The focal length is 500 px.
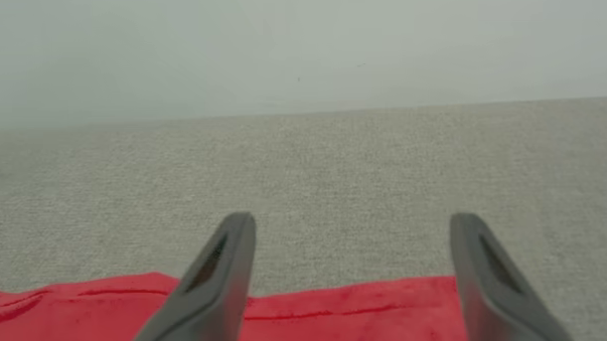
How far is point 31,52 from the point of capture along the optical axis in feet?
1.90

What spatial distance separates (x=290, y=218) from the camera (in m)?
0.26

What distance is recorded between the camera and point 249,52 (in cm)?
54.6

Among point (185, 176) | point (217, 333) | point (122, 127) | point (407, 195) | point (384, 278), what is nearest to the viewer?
point (217, 333)

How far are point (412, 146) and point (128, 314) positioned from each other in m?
0.20

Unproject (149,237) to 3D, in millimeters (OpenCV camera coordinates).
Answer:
(-80, 36, 263)

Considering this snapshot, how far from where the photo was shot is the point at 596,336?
175mm

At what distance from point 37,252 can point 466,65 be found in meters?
0.43

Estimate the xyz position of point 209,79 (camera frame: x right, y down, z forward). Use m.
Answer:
(-0.104, -0.100, 0.568)

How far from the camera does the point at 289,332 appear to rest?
192 mm

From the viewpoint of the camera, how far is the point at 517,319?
0.07 metres

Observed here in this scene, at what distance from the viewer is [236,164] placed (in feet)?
1.06

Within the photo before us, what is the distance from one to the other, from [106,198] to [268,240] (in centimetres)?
11.7

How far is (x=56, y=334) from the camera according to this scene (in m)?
0.21

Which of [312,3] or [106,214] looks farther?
[312,3]

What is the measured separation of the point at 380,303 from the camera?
0.20 m

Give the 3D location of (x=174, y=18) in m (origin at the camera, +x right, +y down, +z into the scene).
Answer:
(-0.134, -0.158, 0.537)

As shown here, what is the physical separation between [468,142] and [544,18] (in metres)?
0.26

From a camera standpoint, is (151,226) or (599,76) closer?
(151,226)

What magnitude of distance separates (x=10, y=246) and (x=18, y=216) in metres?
0.03

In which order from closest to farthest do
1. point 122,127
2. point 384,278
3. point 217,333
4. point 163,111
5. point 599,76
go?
point 217,333 → point 384,278 → point 122,127 → point 599,76 → point 163,111

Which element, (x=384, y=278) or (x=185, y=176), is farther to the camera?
(x=185, y=176)

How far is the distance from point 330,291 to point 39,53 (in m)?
0.52
